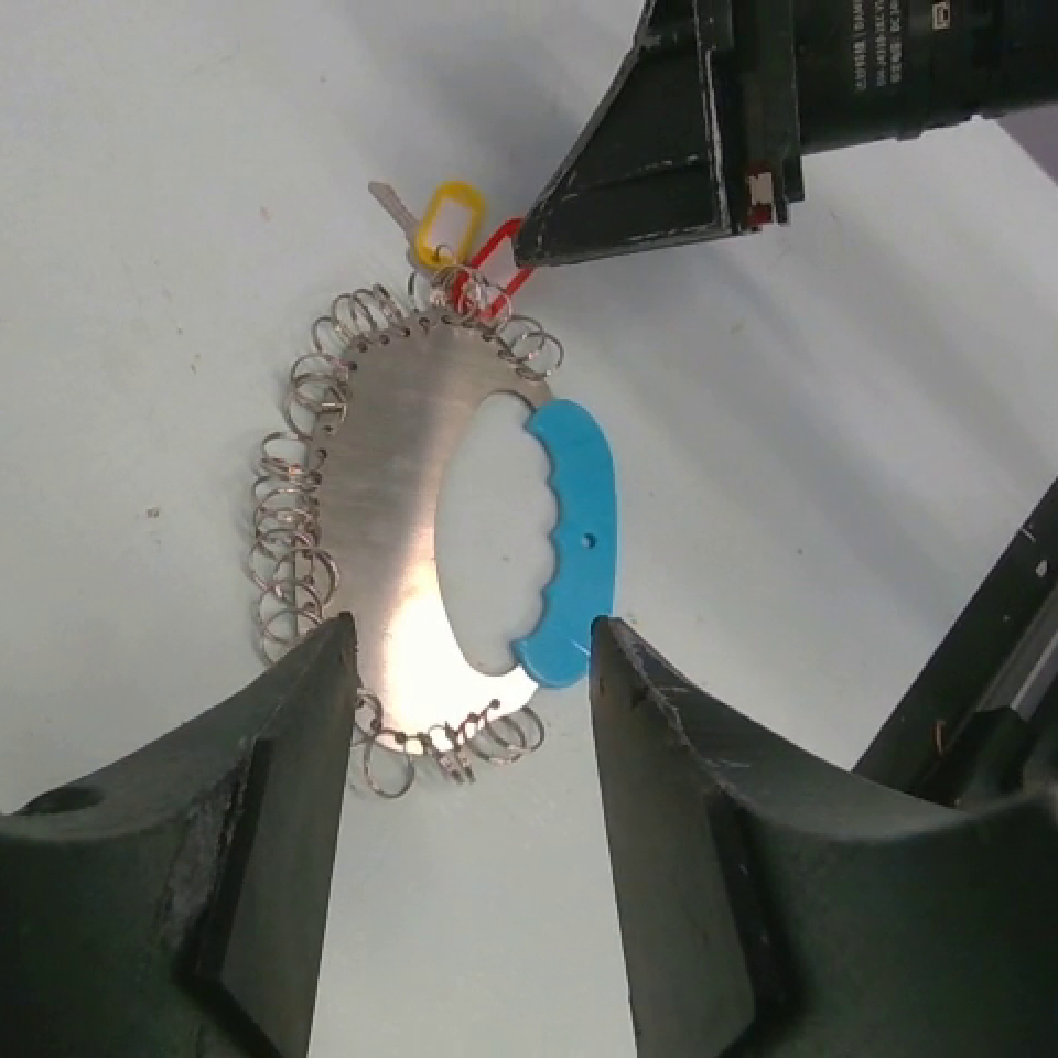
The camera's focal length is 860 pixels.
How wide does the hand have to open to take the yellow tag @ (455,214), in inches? approx. 1 in
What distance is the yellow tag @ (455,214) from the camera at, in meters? approx. 0.37 m
